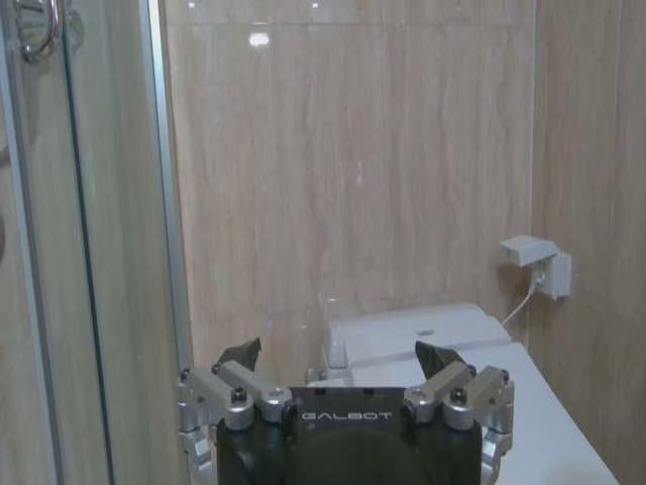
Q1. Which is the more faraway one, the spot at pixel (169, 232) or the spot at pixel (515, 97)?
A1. the spot at pixel (515, 97)

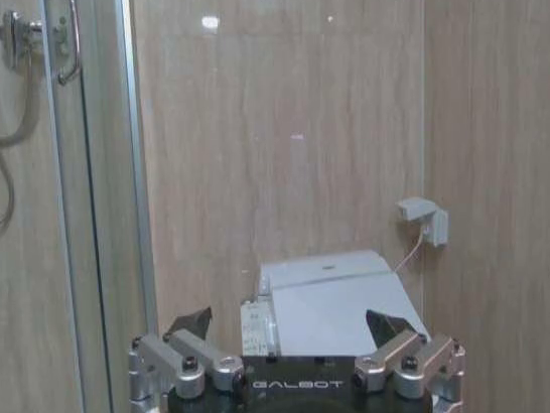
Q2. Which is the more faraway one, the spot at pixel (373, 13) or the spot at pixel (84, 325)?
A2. the spot at pixel (373, 13)

